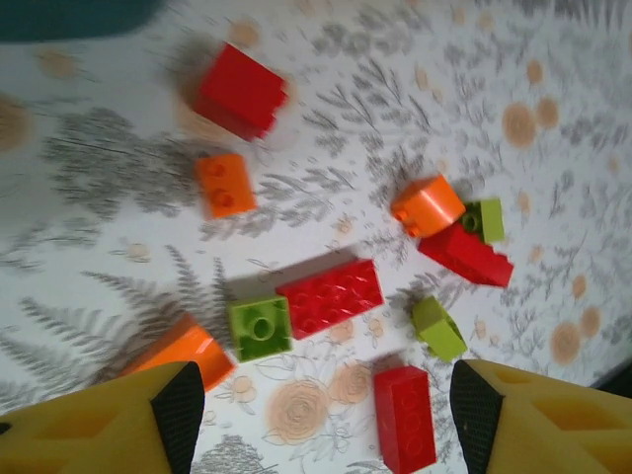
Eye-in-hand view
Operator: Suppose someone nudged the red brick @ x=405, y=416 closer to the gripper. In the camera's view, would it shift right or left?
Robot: left
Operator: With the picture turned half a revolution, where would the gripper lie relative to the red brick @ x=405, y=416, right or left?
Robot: right
